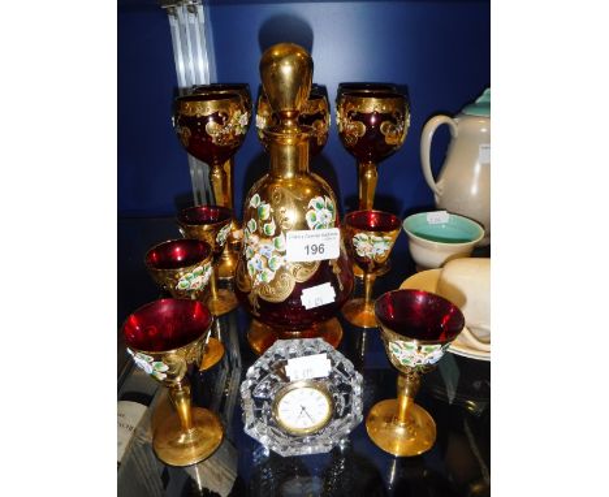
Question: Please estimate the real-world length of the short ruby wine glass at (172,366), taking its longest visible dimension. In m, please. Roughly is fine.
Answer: Approximately 0.11 meters.

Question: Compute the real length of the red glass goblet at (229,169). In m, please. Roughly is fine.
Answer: Approximately 0.20 meters.

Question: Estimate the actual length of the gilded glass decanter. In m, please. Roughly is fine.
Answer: Approximately 0.22 meters.

